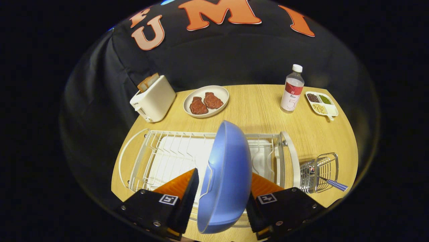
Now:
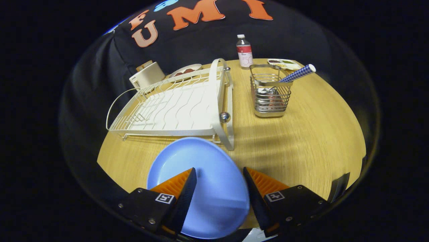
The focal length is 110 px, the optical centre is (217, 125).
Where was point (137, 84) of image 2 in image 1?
[142, 111]
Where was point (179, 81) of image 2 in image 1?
[202, 118]
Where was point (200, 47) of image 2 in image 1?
[224, 60]
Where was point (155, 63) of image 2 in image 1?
[163, 77]
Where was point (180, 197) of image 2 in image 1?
on the gripper
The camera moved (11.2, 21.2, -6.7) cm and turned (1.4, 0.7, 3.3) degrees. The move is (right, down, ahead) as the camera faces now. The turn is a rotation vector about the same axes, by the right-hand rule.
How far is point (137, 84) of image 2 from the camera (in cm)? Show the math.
In image 1: (142, 111)
Lens distortion: too large to triangulate
Depth ≈ 41.5 cm
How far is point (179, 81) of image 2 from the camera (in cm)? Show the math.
In image 1: (202, 118)
Lens distortion: too large to triangulate
Depth ≈ 43.9 cm
